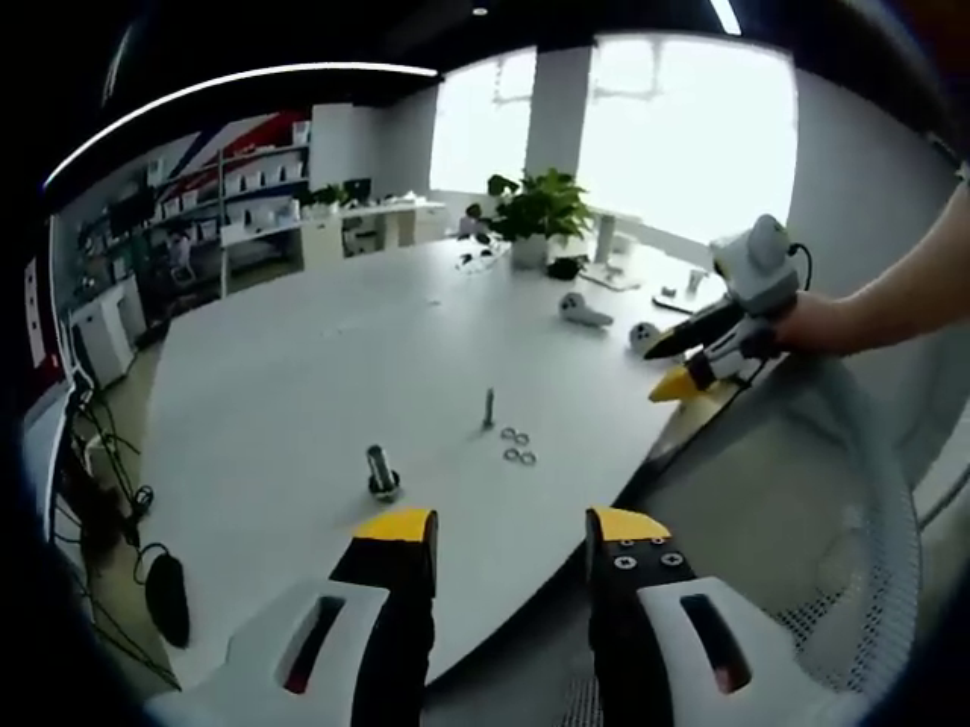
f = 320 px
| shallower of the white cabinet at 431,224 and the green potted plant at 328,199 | green potted plant |
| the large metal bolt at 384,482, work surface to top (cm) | 6.7 |
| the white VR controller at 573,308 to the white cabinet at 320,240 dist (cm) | 270.4 |
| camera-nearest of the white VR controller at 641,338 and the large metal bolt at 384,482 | large metal bolt |
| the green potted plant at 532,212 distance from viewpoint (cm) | 91.6 |
